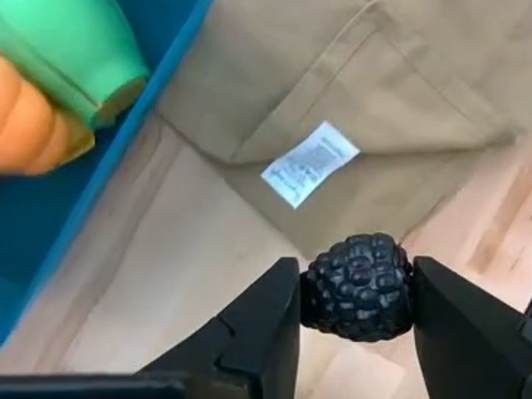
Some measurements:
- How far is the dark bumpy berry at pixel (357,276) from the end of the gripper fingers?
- That's about 1.0 centimetres.
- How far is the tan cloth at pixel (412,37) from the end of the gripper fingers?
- That's about 18.2 centimetres.
